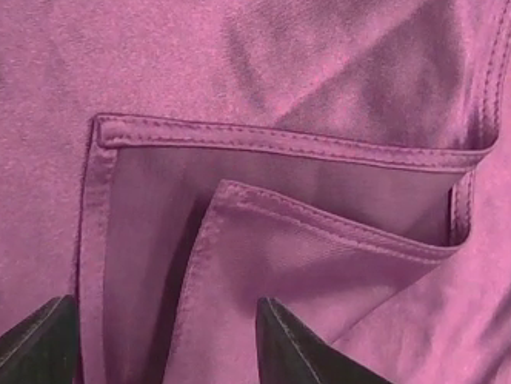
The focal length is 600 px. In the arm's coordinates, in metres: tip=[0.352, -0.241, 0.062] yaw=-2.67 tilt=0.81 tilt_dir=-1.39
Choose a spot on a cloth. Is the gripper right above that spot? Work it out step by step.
Cloth: at (171, 94)
Going straight down, the gripper lands at: (128, 283)
Gap right in the picture ≈ 0.014 m
Gap up in the picture ≈ 0.058 m
Picture right, in the arm's axes = (cos(yaw), sin(yaw)) = (cos(-2.67), sin(-2.67)) = (-0.891, -0.454)
Picture up, in the arm's axes = (-sin(yaw), cos(yaw)) = (0.454, -0.891)
Move = gap right × picture right + gap up × picture up = 0.014 × (-0.891, -0.454) + 0.058 × (0.454, -0.891) = (0.014, -0.058) m
New position = tip + move = (0.352, -0.241) + (0.014, -0.058) = (0.366, -0.299) m
Length of the move = √(0.014² + (-0.058)²) = 0.060 m
Lined up (within 0.02 m)? 0.060 ≥ 0.02, so no
